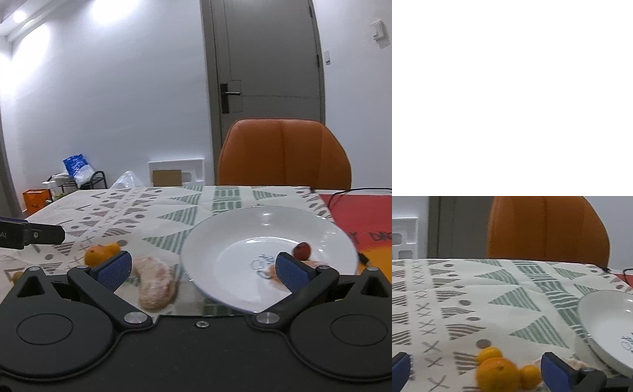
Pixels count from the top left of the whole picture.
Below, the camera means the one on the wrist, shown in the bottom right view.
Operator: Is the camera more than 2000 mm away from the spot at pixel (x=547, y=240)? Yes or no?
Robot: no
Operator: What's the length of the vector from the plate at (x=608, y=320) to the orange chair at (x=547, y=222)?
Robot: 545 mm
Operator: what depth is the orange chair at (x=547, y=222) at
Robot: 844 mm
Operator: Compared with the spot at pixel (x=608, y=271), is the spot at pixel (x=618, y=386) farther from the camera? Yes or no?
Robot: no
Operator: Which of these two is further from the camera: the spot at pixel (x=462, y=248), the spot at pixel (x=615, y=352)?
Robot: the spot at pixel (x=462, y=248)
